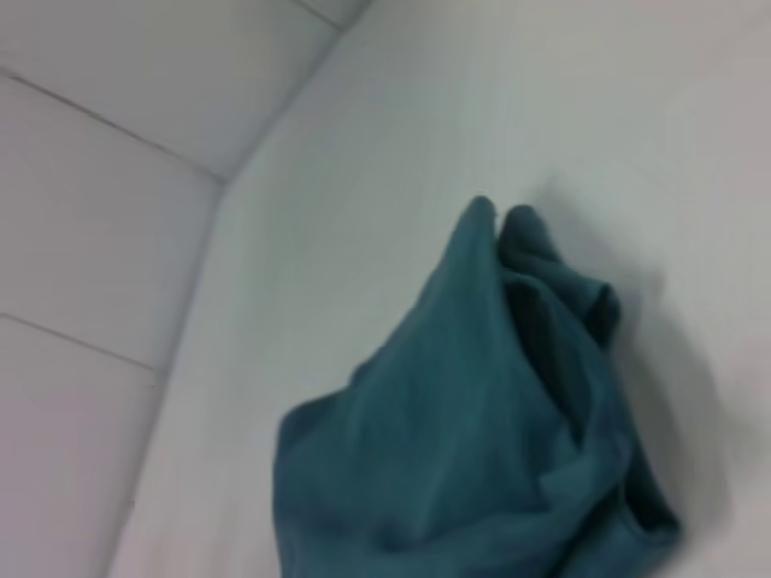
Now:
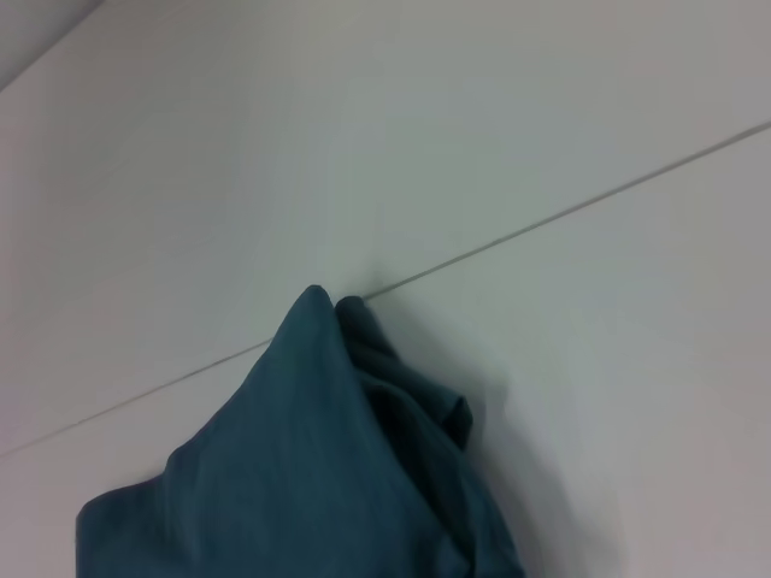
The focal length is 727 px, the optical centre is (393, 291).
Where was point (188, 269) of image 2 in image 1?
[381, 229]
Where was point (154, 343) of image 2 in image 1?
[354, 298]
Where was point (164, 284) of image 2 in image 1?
[362, 248]
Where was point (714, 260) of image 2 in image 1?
out of view
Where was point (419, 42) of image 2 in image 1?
out of view
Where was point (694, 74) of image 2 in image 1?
out of view
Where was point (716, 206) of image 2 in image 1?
out of view
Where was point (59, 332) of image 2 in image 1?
[286, 315]
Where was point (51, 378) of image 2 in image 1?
[279, 352]
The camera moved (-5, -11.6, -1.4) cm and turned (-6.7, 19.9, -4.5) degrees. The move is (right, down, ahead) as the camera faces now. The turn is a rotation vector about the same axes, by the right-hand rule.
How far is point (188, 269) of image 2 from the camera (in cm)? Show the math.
In image 1: (381, 229)
Lens distortion: small
Without the rotation = (381, 229) rotated by (6.7, -19.9, 4.5) degrees = (123, 123)
Disparity in y = 123 - 269 = -146 px
Pixels from centre = 123 - 291 = -168 px
Depth = (focal length × move down - pixels from centre × move ahead) / disparity = (727 × (-11.6) - (-168) × (-1.4)) / (-146) = (-8433.2 - 235.2) / (-146) = -8668.4 / (-146) = 59.4 cm
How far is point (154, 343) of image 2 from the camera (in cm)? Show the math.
In image 1: (354, 298)
Lens distortion: small
Without the rotation = (354, 298) rotated by (6.7, -19.9, 4.5) degrees = (87, 195)
Disparity in y = 195 - 343 = -148 px
Pixels from centre = 195 - 291 = -96 px
Depth = (focal length × move down - pixels from centre × move ahead) / disparity = (727 × (-11.6) - (-96) × (-1.4)) / (-148) = (-8433.2 - 134.4) / (-148) = -8567.6 / (-148) = 57.9 cm
